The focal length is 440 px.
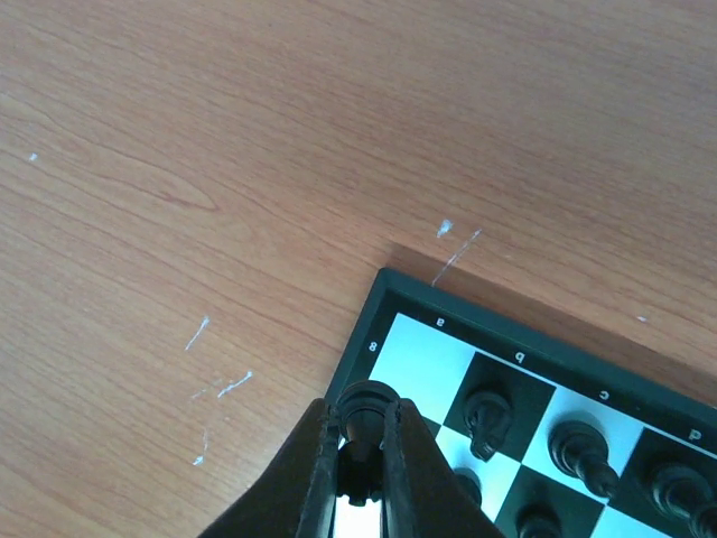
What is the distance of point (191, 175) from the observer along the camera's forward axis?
20.8 cm

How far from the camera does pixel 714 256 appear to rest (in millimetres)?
165

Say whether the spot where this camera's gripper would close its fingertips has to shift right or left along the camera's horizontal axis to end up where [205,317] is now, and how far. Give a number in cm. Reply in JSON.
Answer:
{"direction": "left", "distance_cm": 7.3}

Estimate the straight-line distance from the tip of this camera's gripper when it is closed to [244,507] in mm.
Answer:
46

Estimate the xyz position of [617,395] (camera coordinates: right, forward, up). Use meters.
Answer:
(0.093, 0.155, -0.046)

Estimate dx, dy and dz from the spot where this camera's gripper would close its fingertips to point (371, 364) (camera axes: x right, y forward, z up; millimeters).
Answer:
(4, 78, -6)

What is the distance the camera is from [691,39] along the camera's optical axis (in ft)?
0.551

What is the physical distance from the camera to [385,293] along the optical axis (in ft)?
0.569

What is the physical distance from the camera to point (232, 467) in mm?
201

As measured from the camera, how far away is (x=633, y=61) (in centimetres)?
17.2

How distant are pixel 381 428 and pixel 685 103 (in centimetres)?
17.3

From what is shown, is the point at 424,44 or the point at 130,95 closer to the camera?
the point at 424,44

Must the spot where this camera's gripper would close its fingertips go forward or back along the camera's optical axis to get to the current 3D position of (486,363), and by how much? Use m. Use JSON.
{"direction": "forward", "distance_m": 0.069}

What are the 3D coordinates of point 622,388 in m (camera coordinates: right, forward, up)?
(0.094, 0.155, -0.043)

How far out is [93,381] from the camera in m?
0.216

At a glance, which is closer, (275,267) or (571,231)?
(571,231)

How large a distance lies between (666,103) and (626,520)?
157mm

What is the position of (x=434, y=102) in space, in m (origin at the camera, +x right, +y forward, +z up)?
(0.032, 0.187, 0.070)

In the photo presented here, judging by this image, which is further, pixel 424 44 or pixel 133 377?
pixel 133 377

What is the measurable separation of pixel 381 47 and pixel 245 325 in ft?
0.453

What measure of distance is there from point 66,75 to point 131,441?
188mm

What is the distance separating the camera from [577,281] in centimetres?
17.4

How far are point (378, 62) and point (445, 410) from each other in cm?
14.9

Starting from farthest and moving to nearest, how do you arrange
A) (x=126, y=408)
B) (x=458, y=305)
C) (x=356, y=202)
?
(x=126, y=408) > (x=356, y=202) > (x=458, y=305)

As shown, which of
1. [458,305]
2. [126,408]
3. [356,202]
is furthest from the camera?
[126,408]

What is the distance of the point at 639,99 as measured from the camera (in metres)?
0.171

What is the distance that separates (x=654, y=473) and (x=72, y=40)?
322mm
